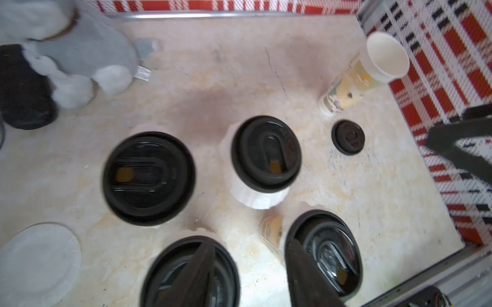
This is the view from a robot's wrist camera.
Q: If someone said the cup is nearer the camera than the black lid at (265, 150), would they be right or wrong?
A: Wrong
Q: To find the black lid in the image after spotting the cup, should I look left or right?
A: Left
Q: Could a small rightward step, from the camera's view, help line the gripper up with the cup?
A: Yes
Q: A helper must lay a rope straight from the camera to one object. Which requires the shortest rope, the cup or the black lid?
A: The black lid
